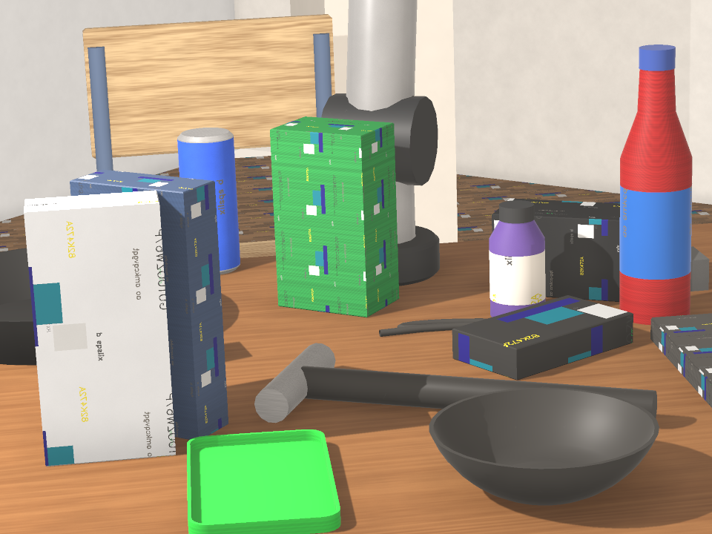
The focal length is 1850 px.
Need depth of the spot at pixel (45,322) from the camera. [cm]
About 127 cm.
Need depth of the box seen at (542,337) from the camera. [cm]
About 146 cm.
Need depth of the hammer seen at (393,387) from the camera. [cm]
About 138 cm.
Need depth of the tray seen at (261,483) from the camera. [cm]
About 125 cm.
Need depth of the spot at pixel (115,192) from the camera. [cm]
About 132 cm.
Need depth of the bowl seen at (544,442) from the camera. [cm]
About 128 cm.
